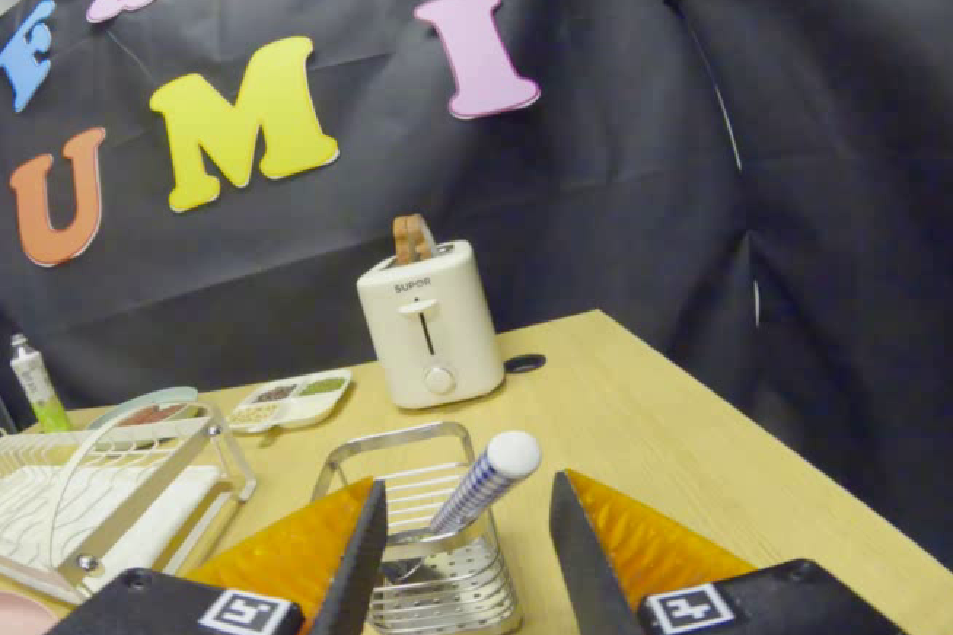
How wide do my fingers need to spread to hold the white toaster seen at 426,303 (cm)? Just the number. 11.6
